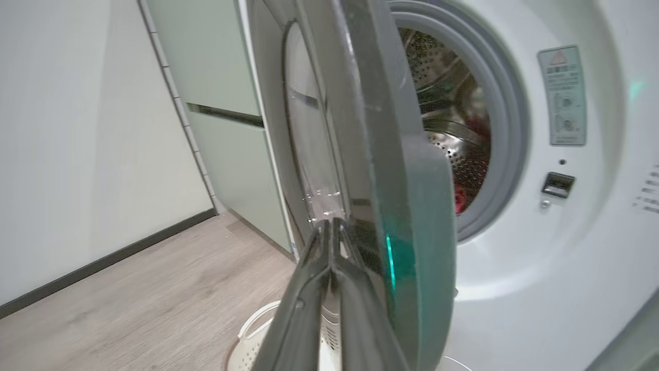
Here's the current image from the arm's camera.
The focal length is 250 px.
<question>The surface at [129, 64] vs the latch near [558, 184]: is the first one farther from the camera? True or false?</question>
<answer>true</answer>
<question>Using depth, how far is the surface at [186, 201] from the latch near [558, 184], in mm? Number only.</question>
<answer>1193</answer>
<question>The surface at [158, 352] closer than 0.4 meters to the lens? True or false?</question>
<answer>false</answer>
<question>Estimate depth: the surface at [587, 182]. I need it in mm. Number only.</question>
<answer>212</answer>
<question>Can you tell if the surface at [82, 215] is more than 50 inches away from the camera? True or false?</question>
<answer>false</answer>
